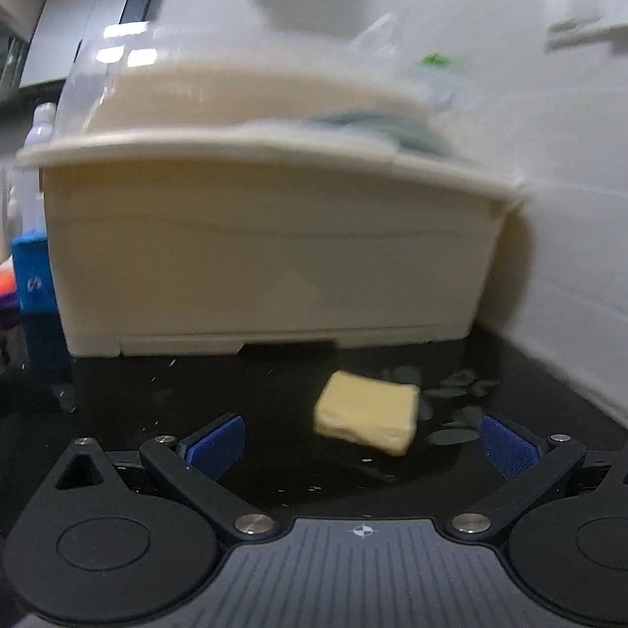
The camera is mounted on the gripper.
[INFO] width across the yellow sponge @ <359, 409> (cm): 5.5
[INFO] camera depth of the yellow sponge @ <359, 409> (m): 0.196
